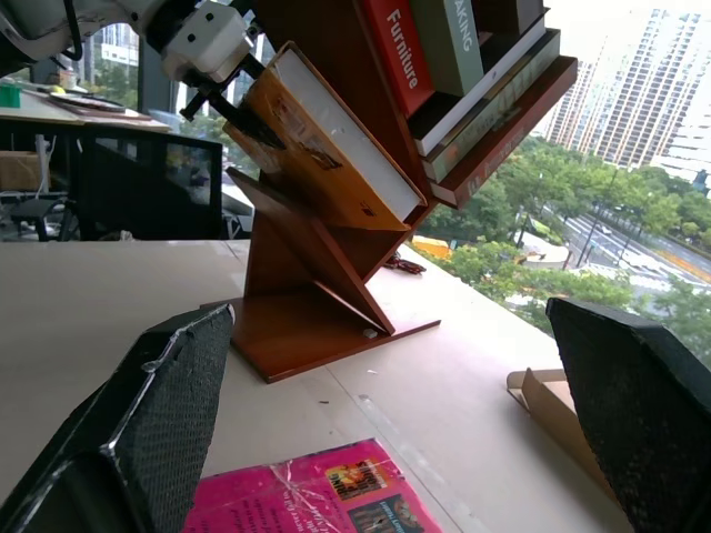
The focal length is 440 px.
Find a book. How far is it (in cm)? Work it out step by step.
Pixel: (519, 78)
Edges: (427, 175), (560, 35)
Apparent span = sqrt((560 - 427)^2 + (175 - 35)^2) = 193 px
True span ≈ 18.8 cm
Distance from the camera = focal length * true span / apparent span = 440 * 18.8 / 193 = 42.9 cm
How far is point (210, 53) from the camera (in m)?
0.296
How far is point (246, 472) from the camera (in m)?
0.301
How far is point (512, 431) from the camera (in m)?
0.432
